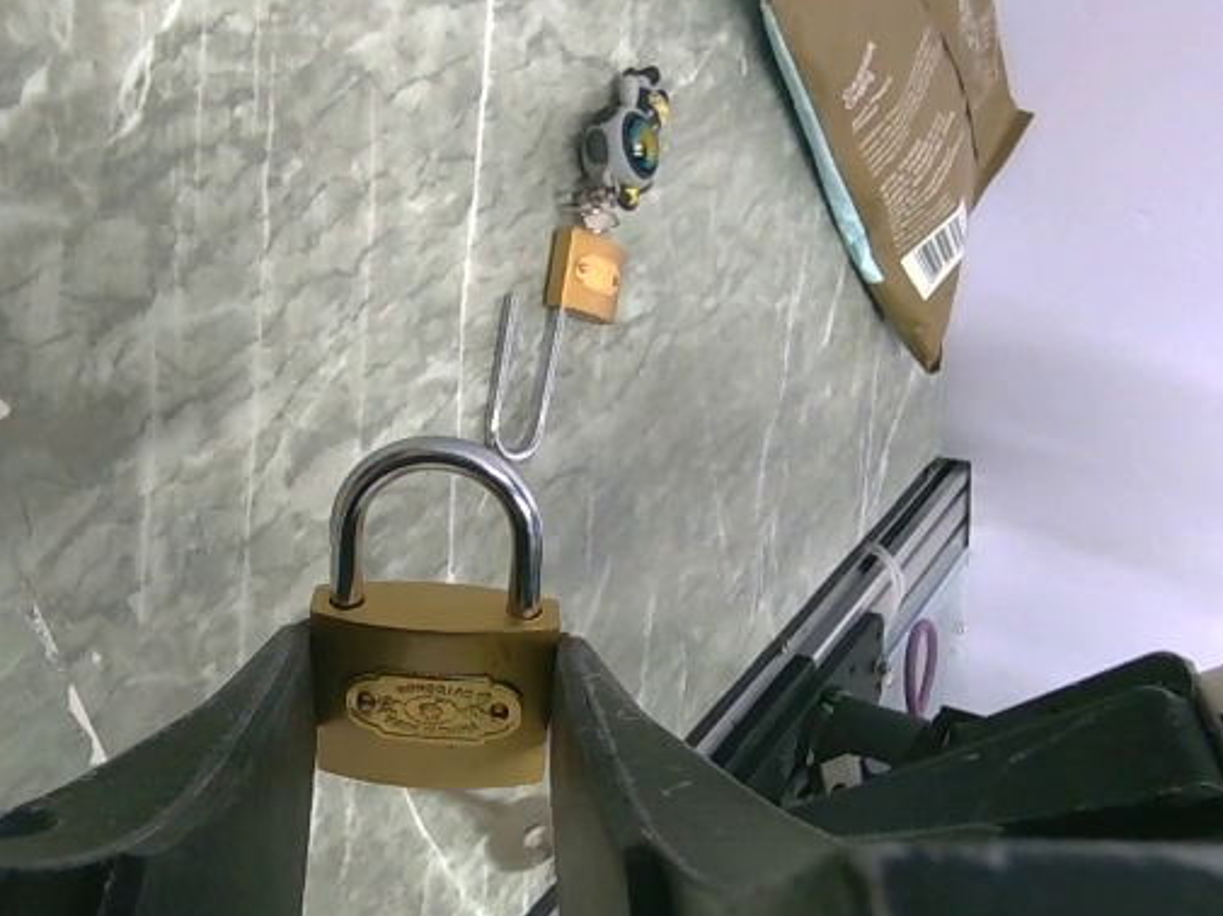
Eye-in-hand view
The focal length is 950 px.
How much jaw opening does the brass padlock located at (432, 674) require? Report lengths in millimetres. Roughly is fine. 36
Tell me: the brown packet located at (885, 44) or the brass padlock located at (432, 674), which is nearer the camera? brass padlock
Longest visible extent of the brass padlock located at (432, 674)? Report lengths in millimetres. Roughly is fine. 55
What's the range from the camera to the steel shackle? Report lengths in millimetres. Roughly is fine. 135
